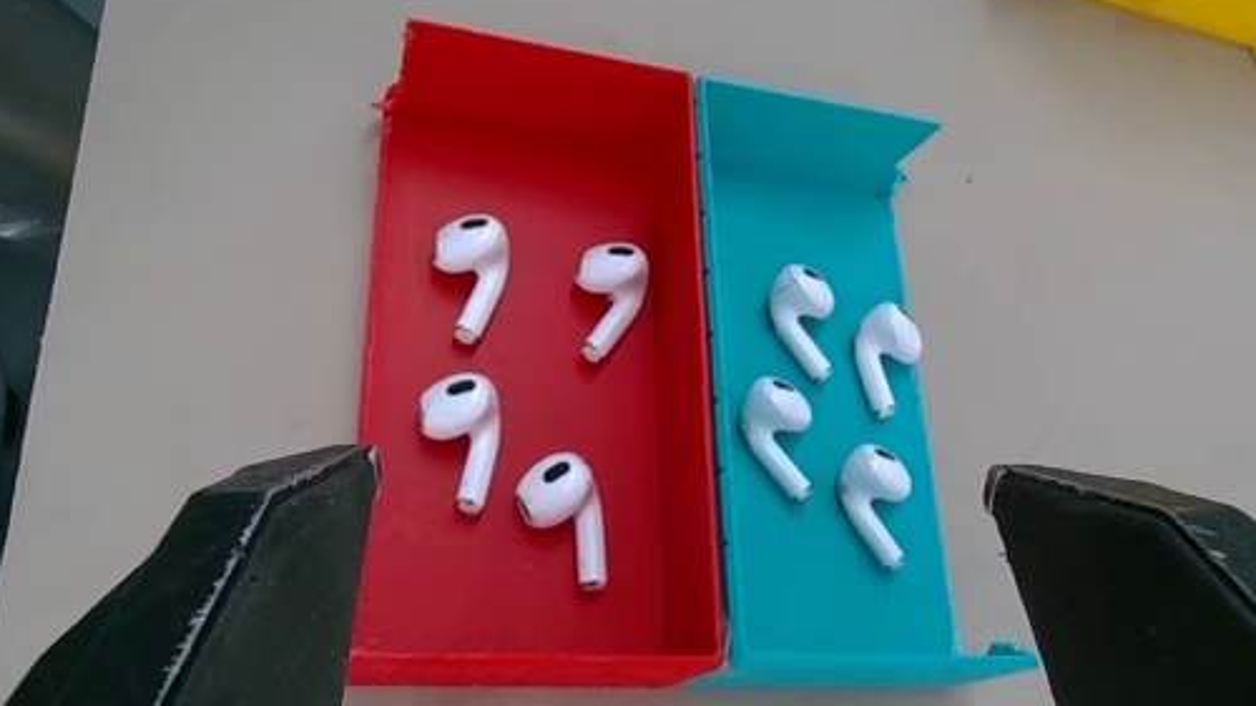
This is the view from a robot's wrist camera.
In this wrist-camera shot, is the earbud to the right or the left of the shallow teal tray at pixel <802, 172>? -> left
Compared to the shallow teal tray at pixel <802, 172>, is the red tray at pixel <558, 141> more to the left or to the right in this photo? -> left
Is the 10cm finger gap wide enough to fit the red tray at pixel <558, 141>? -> yes
